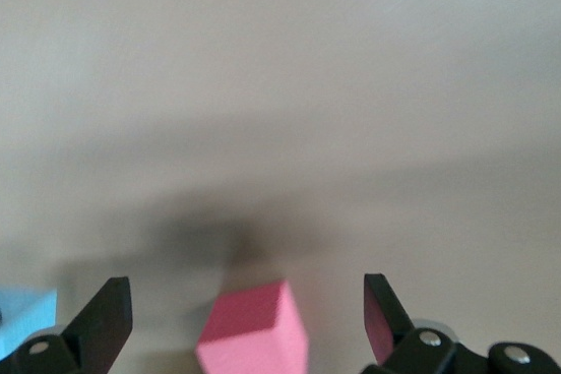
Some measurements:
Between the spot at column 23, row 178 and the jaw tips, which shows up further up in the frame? The spot at column 23, row 178
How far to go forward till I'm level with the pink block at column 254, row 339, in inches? 3.1 inches
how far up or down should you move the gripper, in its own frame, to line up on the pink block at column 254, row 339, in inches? Down by 3.1 inches
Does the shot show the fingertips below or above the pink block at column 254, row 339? Above
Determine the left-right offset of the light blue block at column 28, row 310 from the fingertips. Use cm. Left by 16.7 centimetres
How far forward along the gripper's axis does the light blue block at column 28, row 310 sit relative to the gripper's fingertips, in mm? 114 millimetres
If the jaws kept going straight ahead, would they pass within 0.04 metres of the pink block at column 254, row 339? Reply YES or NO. NO
